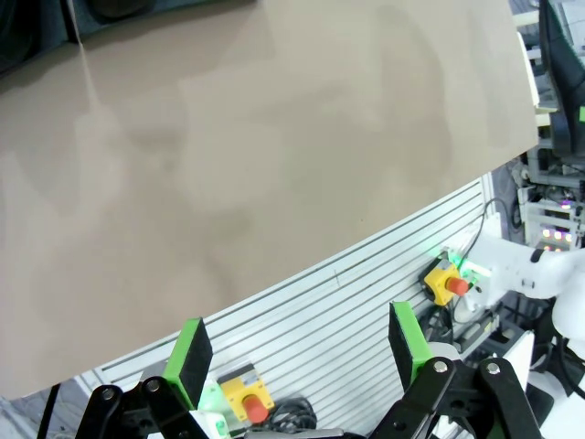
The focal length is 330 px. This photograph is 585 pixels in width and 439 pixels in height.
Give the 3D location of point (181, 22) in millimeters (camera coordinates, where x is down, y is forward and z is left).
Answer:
(-232, 316, 129)

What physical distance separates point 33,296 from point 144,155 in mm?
217

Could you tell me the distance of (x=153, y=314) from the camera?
0.365m

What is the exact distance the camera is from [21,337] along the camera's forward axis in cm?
29.3

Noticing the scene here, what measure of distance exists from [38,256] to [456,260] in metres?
0.830

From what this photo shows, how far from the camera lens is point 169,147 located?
34.2 cm

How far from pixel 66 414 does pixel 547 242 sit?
11.629 feet

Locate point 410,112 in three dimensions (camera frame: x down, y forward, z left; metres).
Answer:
(-0.172, 0.470, -0.179)

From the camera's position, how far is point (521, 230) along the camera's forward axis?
229.6cm

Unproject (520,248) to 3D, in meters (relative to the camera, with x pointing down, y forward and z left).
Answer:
(0.055, 0.664, -0.539)

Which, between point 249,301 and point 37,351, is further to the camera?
point 249,301

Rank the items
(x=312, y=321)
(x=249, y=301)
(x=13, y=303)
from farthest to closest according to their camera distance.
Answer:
(x=312, y=321) → (x=249, y=301) → (x=13, y=303)

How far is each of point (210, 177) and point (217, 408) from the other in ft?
1.510

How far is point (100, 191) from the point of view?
1.042ft

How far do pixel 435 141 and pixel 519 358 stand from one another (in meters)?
0.863

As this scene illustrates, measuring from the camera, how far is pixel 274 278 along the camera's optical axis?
1.394 ft

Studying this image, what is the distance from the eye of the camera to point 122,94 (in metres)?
0.309

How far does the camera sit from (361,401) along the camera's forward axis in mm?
740

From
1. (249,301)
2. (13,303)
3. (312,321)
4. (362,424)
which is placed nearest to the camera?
(13,303)

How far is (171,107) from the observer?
0.334 metres

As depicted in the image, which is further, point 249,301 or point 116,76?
point 249,301

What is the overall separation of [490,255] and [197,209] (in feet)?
2.243

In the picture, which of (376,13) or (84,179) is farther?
(376,13)
